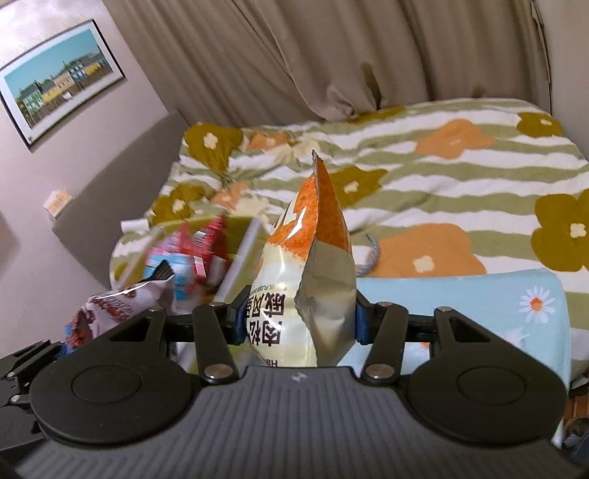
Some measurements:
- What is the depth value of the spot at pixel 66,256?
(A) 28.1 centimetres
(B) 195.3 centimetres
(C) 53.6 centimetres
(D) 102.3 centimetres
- (D) 102.3 centimetres
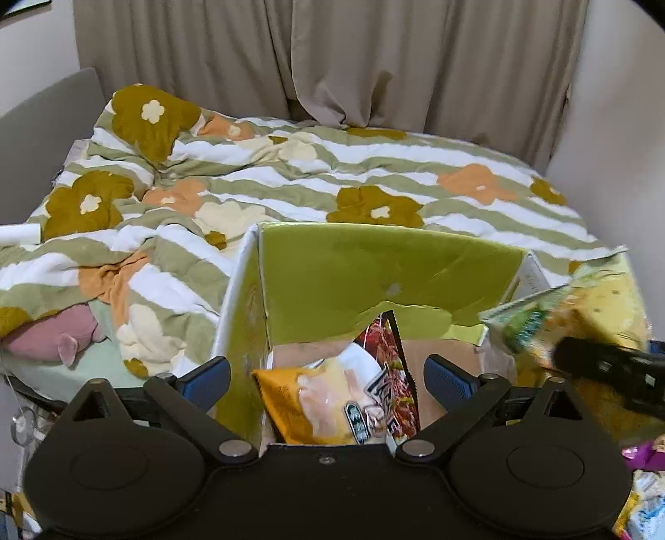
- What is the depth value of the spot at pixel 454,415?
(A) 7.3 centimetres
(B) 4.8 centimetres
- (A) 7.3 centimetres
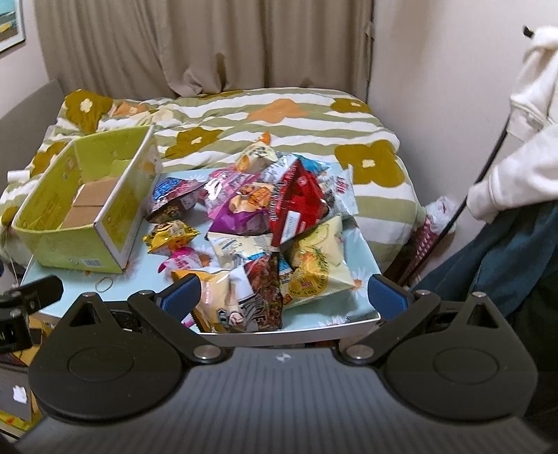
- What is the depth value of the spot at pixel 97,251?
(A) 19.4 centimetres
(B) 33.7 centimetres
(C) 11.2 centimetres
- (B) 33.7 centimetres
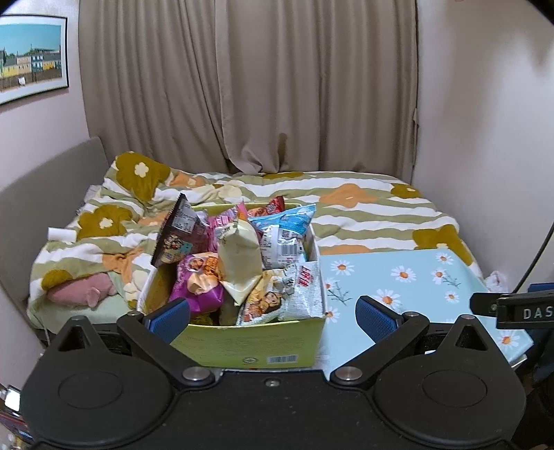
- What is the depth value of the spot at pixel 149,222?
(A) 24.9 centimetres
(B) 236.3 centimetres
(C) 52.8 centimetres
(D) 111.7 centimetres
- (D) 111.7 centimetres
